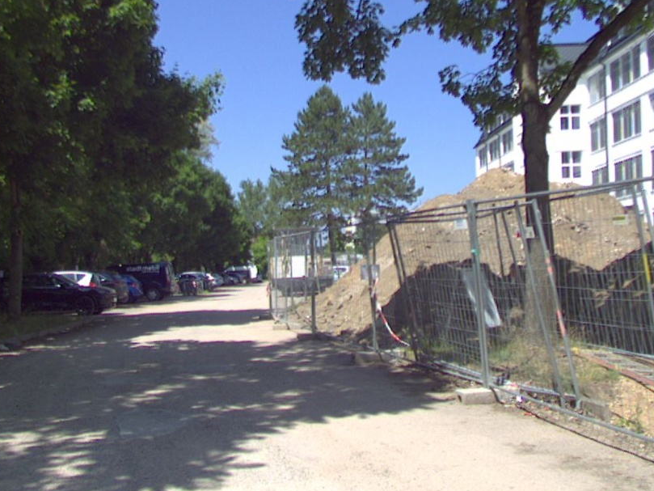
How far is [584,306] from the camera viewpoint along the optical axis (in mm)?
13140

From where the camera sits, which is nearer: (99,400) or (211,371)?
(99,400)

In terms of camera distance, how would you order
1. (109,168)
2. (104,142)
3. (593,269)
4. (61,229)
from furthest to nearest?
(61,229), (109,168), (104,142), (593,269)

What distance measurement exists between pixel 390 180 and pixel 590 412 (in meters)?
62.8

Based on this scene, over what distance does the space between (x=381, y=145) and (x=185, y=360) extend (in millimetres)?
58991

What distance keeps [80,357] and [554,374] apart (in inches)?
313

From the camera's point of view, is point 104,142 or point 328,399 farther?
point 104,142

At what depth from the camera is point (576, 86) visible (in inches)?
386

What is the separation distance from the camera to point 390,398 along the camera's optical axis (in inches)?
338

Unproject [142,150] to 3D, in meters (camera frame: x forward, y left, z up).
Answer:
(21.39, 4.96, 2.45)

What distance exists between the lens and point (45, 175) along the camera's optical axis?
1734 cm

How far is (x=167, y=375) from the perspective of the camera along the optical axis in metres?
10.7

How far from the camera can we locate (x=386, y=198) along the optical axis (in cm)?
6890

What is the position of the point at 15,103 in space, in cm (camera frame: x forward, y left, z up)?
(1566, 616, 274)

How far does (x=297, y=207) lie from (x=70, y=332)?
191ft

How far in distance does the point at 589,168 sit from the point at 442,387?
212ft

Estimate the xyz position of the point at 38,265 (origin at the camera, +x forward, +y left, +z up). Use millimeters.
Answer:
(38595, 14134, -960)

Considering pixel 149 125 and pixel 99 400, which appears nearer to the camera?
pixel 99 400

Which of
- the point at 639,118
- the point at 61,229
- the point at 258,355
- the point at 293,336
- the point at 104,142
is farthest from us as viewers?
the point at 639,118

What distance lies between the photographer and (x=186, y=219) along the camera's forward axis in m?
58.0

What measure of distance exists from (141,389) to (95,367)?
8.57ft

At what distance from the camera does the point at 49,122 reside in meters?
17.1

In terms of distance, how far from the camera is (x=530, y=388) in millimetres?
7914
